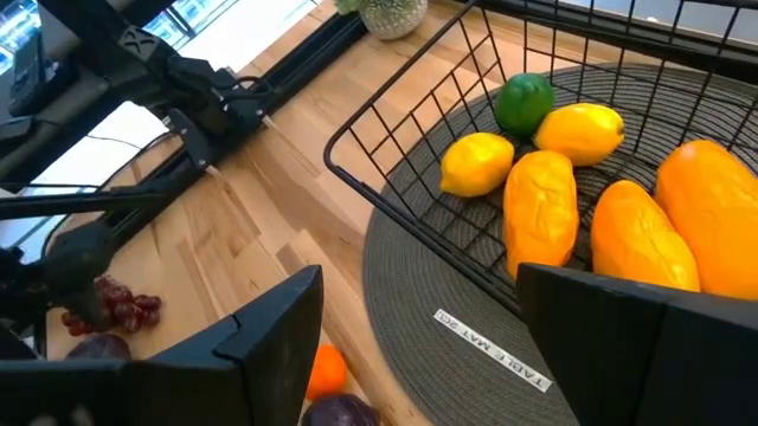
Is the claim 'the green avocado is not on the left side of the photo' correct? Answer: Yes
Measuring sideways from the green avocado, which edge of the frame, left or right, could a ruler reach in the shortest distance? Answer: Right
